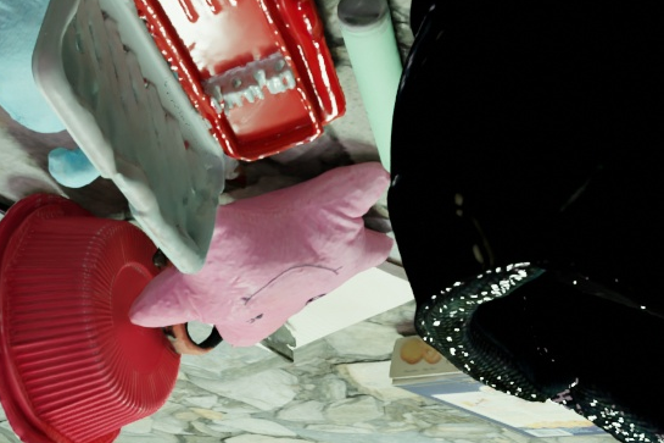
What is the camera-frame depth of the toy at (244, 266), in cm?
74.6
